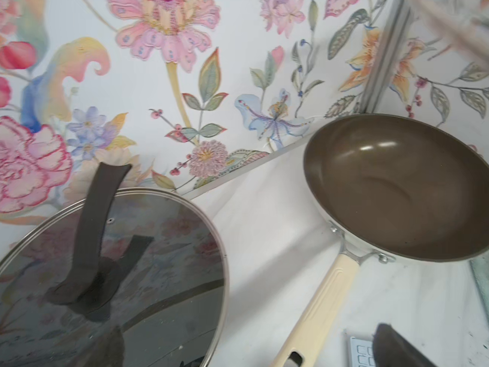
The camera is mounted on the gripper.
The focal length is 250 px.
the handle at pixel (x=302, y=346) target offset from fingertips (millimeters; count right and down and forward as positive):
48, 133, 87
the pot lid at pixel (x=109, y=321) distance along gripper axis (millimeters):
140
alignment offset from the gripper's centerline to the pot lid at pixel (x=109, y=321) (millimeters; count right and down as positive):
-165, 168
